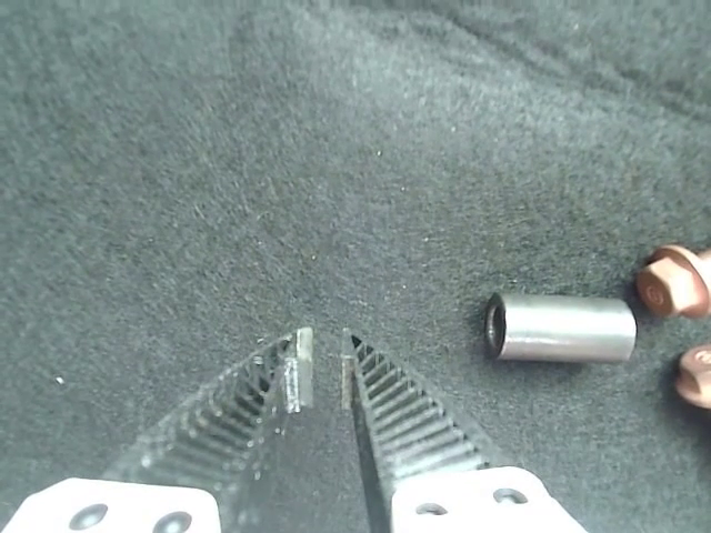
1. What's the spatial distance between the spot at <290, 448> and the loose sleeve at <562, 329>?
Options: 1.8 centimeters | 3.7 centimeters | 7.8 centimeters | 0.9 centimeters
7.8 centimeters
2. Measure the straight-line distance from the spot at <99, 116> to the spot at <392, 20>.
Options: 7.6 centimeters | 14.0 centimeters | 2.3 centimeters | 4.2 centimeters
7.6 centimeters
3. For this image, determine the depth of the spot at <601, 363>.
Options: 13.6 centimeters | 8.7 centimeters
13.6 centimeters
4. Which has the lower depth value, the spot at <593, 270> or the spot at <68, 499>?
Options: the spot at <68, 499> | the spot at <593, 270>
the spot at <68, 499>
